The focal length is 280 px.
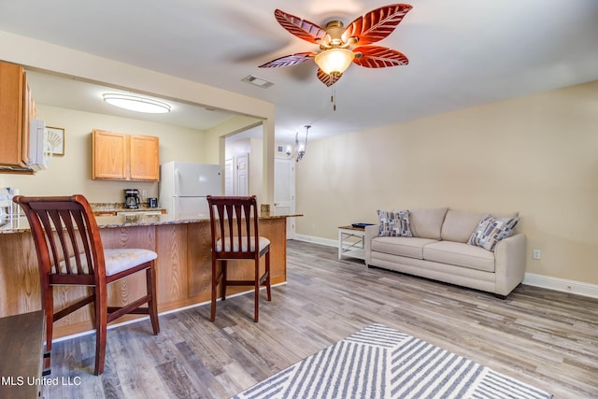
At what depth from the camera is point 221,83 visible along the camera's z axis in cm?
316

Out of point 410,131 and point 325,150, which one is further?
point 325,150

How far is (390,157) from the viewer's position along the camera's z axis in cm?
493

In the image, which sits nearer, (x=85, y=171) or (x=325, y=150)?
(x=85, y=171)

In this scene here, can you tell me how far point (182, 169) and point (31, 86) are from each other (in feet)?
6.30

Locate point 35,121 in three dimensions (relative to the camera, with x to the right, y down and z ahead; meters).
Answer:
(-2.02, -0.59, 2.11)

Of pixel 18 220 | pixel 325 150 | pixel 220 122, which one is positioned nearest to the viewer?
pixel 18 220

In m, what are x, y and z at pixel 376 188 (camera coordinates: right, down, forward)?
(1.44, -0.21, 5.17)

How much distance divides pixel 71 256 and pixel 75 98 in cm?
286

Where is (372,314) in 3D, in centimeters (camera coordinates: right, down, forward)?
(68, 106, 255)

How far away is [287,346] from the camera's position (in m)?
2.01

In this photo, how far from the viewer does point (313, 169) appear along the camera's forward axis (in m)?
6.39

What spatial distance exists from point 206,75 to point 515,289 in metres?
4.27

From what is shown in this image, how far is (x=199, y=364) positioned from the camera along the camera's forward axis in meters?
1.78

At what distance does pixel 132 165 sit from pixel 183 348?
11.6 ft

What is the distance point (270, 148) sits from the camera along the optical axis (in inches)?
149

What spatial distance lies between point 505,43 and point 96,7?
10.2ft

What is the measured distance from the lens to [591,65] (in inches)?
105

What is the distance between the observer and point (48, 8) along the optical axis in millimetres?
1898

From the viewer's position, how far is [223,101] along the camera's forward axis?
336 cm

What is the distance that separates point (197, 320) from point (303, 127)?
12.3 ft

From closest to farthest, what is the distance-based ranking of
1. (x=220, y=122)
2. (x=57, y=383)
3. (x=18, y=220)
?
1. (x=57, y=383)
2. (x=18, y=220)
3. (x=220, y=122)

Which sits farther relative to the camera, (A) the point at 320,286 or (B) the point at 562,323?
(A) the point at 320,286
